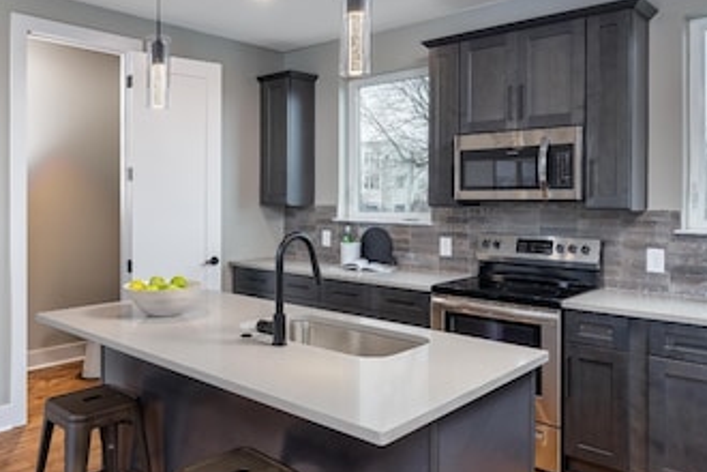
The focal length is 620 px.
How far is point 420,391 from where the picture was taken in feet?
5.26

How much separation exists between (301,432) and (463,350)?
59 centimetres

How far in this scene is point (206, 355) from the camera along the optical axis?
194cm

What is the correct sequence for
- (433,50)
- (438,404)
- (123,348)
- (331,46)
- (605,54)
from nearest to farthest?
1. (438,404)
2. (123,348)
3. (605,54)
4. (433,50)
5. (331,46)

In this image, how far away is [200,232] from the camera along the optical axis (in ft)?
15.5

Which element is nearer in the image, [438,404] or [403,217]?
[438,404]

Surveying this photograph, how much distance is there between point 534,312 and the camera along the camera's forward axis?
128 inches

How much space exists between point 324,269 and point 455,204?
1.10 metres

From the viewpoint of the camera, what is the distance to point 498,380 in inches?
69.2

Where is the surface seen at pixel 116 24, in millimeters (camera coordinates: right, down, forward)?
(-1606, -1424, 4093)

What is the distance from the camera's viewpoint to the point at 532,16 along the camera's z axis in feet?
12.7

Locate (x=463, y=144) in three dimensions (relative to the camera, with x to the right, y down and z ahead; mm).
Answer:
(658, -554, 3848)

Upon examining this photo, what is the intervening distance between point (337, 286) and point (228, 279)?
1.16 metres

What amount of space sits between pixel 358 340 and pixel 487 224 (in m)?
1.98

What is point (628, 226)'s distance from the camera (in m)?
3.55

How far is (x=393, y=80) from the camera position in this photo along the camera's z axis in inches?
183

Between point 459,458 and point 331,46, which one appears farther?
point 331,46

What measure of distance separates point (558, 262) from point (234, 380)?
8.42 ft

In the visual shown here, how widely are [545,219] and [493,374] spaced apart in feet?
7.48

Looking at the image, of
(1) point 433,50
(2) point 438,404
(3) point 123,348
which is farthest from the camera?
(1) point 433,50

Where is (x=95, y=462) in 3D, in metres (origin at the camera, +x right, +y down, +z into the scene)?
(-1.36, 1.18, 3.16)

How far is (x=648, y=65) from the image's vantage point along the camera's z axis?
3.44m

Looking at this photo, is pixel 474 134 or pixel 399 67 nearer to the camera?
pixel 474 134
